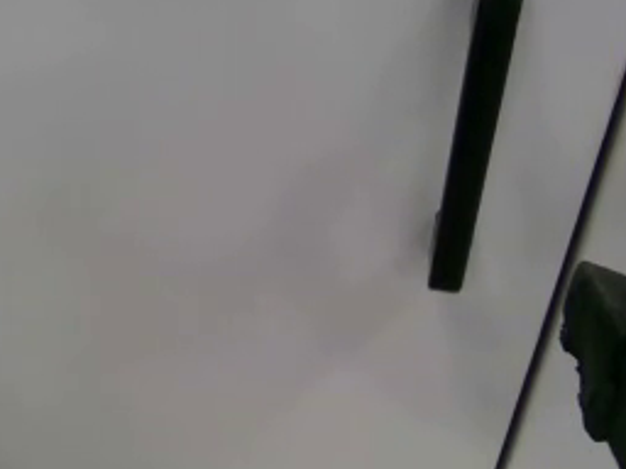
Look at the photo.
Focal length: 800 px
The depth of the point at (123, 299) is 13 inches.
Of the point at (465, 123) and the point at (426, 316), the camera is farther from the point at (426, 316).
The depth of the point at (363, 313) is 12 inches.
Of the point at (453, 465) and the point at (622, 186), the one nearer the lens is the point at (622, 186).
